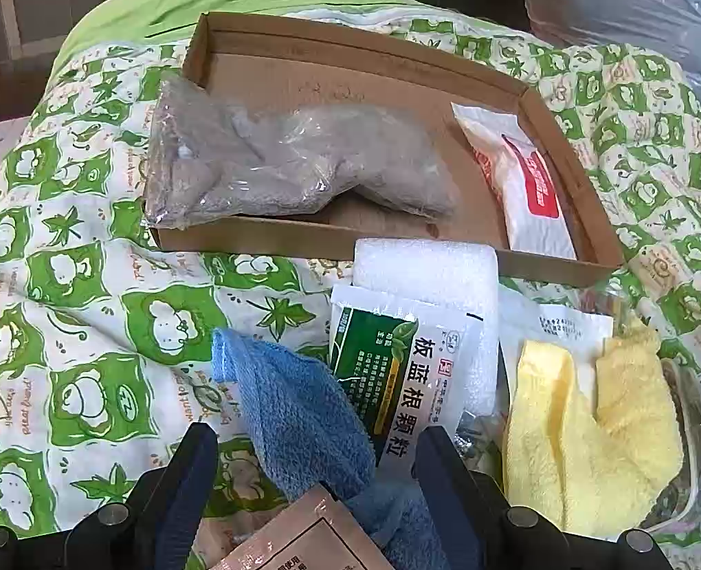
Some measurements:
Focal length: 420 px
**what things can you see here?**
there's a cardboard box, a few plastic packets, a blue cloth, a yellow cloth and some white foam on a patterned green and white fabric.

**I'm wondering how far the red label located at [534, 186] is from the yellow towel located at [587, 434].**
16.8 cm

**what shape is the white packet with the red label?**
long and roughly rectangular

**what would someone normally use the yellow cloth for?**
it's normally used for wiping or drying things.

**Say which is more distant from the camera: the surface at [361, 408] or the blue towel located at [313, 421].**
The surface at [361, 408]

